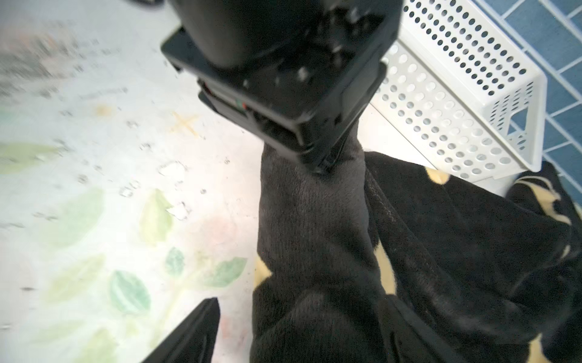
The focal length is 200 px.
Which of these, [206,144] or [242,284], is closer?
[242,284]

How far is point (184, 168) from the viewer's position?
19.1cm

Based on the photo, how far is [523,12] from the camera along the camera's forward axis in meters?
0.310

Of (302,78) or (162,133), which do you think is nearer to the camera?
(302,78)

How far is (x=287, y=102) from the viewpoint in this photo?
2.76 inches

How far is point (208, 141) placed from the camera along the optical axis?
0.207m

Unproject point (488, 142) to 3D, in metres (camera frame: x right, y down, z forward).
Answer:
(0.226, -0.047, 0.235)

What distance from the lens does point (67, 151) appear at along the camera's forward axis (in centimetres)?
16.7

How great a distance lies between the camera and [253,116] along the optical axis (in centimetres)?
8.4

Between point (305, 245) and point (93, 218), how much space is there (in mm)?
165

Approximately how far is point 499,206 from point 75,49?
1.632 ft

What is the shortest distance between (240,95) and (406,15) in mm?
473

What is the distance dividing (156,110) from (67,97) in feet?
0.223

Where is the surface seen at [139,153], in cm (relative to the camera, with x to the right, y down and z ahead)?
(-13.7, -2.7, 18.3)

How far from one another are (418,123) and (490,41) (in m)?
0.228

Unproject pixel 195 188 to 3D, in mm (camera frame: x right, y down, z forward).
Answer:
(-89, 3, 188)

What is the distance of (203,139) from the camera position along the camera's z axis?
0.207 m

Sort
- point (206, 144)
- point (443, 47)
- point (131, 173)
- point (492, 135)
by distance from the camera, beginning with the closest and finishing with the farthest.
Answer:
point (131, 173)
point (206, 144)
point (492, 135)
point (443, 47)

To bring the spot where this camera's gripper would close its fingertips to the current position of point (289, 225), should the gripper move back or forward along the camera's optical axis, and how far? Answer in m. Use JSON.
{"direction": "forward", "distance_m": 0.046}

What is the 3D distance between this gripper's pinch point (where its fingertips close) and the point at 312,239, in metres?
0.045

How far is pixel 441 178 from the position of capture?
26.0 centimetres

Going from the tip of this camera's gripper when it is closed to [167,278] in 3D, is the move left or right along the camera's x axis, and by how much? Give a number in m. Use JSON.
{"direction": "left", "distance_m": 0.099}

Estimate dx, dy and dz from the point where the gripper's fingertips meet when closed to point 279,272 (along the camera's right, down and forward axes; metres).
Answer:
(-0.009, 0.004, 0.043)

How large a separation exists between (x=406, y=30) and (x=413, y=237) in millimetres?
399

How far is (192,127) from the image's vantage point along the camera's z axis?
20.7 centimetres

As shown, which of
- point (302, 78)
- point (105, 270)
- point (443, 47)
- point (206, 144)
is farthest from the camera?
point (443, 47)
